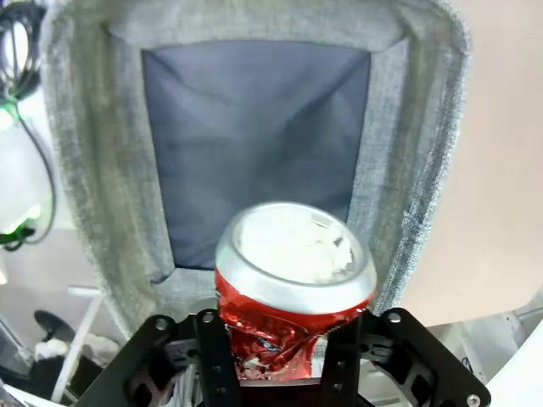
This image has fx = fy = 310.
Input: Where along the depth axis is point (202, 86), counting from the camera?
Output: About 8.0 in
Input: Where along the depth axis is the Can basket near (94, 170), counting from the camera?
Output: About 7.2 in
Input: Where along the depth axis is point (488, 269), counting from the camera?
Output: About 12.4 in
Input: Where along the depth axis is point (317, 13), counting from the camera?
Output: About 6.8 in
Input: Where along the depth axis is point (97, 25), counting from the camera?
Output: About 6.0 in
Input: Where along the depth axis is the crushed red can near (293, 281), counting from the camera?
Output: About 3.7 in
